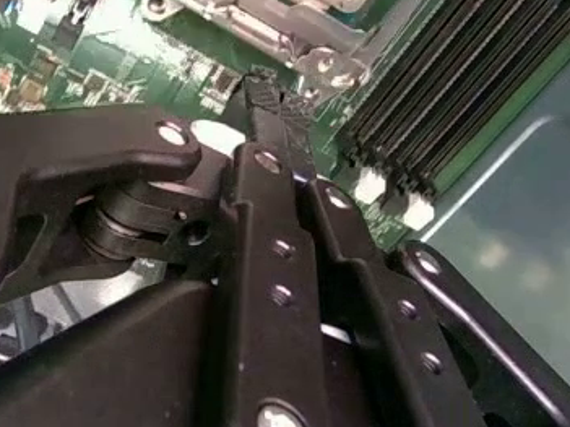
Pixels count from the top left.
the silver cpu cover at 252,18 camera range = 0.185 m
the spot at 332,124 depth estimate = 0.214 m
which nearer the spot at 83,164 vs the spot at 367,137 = The spot at 83,164
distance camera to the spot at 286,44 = 0.190 m
